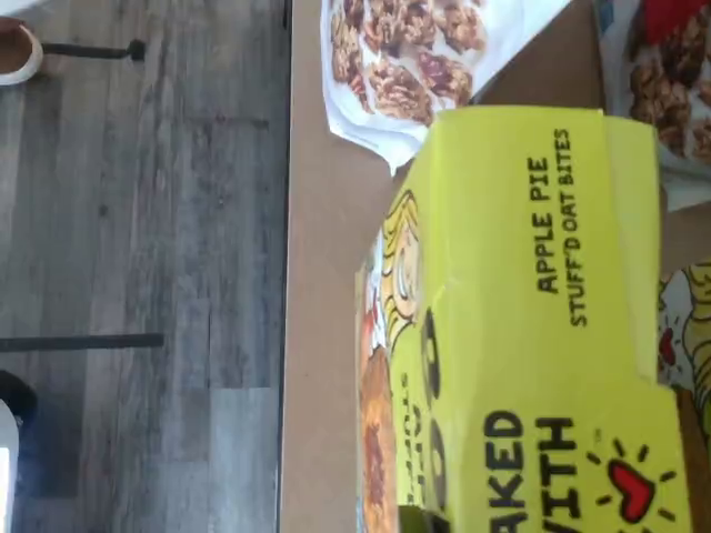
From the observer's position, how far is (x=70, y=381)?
94.9 cm

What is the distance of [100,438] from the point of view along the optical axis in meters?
0.94

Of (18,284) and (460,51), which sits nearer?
(460,51)

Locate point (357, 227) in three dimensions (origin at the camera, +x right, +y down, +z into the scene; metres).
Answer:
(-0.003, -0.023, 0.291)

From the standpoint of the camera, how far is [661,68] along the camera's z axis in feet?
0.90

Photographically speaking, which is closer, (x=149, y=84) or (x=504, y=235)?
(x=504, y=235)

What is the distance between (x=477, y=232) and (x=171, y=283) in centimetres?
92.2

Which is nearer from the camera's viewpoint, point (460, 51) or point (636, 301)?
point (636, 301)

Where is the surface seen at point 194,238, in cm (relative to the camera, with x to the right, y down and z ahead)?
(-25.9, -6.2, 102.0)

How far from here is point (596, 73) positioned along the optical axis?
1.077 feet

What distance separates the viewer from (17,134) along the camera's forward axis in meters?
1.03

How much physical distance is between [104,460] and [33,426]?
10.5 cm

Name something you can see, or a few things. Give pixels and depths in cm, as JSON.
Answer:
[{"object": "tan board", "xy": [322, 278], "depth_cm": 28.4}]

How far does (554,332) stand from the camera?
12.5cm

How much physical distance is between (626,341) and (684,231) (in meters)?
0.21

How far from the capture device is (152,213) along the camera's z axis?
1021mm

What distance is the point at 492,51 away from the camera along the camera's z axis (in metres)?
0.20

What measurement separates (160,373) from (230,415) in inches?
4.62
